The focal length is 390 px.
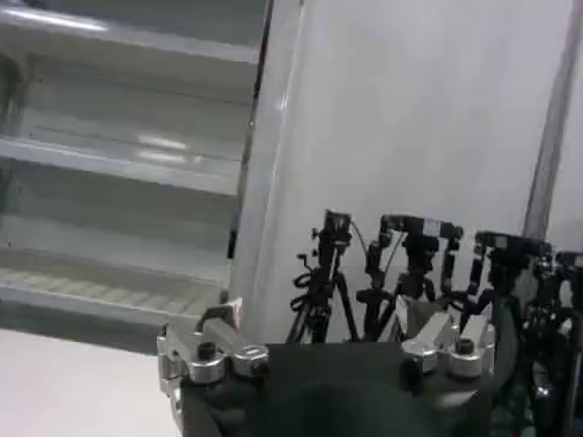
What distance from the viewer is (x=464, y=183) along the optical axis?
153.8cm

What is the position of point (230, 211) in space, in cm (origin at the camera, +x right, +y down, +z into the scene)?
(-20.9, -2.2, 139.1)

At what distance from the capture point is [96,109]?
1428 mm

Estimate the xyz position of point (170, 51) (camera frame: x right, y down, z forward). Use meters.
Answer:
(-0.322, -0.445, 1.076)

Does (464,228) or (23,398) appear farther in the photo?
(464,228)

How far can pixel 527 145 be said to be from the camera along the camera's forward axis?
4.978 ft

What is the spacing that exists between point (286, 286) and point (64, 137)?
95.6 centimetres

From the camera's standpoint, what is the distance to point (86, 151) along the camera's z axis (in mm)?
1419

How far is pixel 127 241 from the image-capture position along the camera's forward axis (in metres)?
1.416

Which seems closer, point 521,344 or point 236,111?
point 521,344

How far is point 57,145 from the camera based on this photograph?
1.429 metres

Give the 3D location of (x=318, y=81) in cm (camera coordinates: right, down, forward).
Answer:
(10.7, -52.6, 151.9)

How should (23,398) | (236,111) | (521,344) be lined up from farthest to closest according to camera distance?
(236,111)
(521,344)
(23,398)

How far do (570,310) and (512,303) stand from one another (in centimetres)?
16.6

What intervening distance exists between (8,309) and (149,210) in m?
0.598

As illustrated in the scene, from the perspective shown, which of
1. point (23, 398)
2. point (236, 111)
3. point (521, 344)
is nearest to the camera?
point (23, 398)

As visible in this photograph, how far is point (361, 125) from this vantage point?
1526mm

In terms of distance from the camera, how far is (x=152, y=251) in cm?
141.3

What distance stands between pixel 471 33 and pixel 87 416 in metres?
1.690

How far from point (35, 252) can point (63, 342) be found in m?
0.931

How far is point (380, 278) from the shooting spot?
1100 millimetres

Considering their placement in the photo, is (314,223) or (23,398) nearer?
(23,398)

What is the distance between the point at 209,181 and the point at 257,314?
65.4cm
